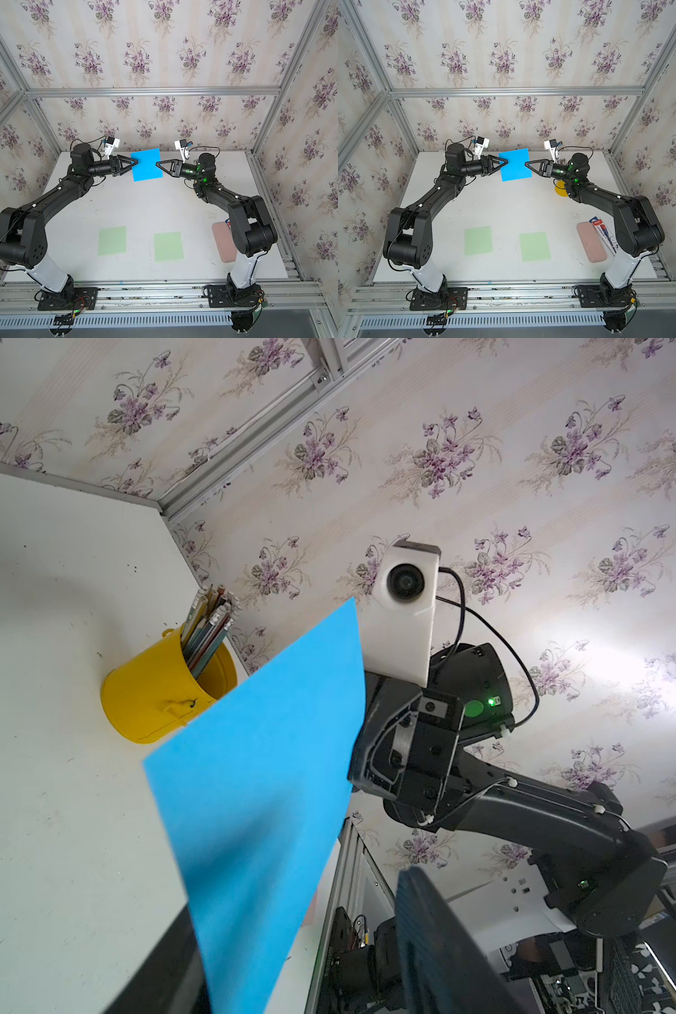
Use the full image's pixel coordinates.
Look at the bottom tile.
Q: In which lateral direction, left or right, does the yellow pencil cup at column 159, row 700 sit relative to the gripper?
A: left
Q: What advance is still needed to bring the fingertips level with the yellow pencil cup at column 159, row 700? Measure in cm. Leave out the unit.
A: 27.6
